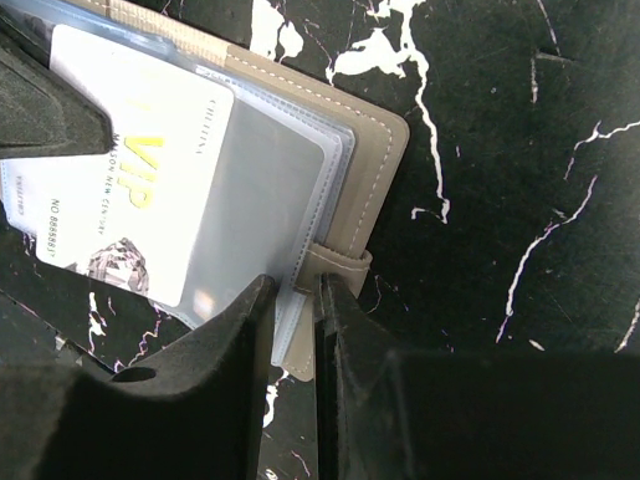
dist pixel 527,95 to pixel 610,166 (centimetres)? I'd say 2.4 cm.
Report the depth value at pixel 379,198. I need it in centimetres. I'd say 13.5 cm.
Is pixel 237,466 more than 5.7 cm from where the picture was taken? Yep.
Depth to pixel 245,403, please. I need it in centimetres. Its depth is about 9.1 cm.
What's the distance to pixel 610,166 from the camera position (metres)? Maybe 0.109 m.
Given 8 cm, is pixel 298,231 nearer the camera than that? Nope.
